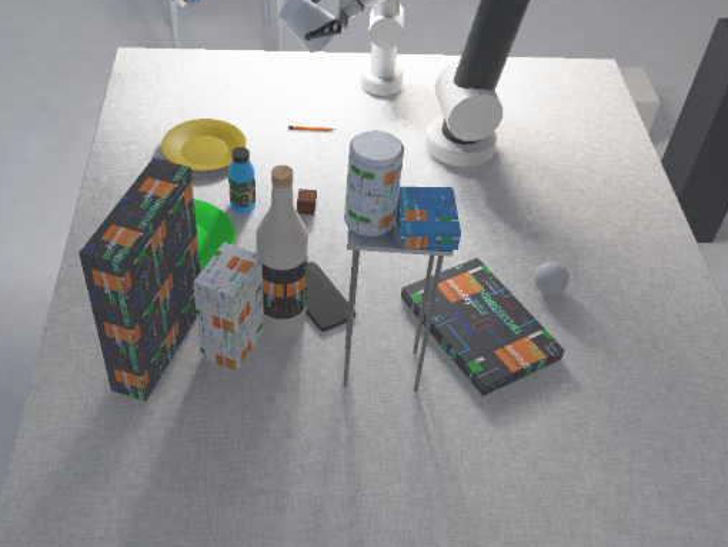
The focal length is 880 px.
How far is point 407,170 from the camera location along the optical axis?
168.8 centimetres

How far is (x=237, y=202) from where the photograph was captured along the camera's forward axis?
1552 millimetres

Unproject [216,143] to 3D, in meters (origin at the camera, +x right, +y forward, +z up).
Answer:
(-0.288, 1.701, 0.253)

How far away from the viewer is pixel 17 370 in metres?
2.302

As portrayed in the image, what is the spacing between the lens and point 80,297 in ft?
4.608

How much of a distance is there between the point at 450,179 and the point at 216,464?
0.746 metres

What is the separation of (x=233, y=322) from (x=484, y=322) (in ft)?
1.338

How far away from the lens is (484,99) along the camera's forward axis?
1.608 meters

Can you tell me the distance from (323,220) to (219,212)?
0.610 ft

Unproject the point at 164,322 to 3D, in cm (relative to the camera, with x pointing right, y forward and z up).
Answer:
(-28.9, 126.2, -7.0)

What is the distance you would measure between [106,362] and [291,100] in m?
0.795

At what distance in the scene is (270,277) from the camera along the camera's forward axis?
1.287 metres

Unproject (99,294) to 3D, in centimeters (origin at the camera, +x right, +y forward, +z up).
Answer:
(-34.4, 112.5, -2.8)

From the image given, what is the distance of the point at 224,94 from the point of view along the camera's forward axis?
1822 millimetres

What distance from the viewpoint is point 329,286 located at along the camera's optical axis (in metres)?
1.450

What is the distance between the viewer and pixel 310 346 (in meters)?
1.368

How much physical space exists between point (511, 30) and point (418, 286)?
1.579 ft

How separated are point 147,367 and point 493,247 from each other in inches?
25.44
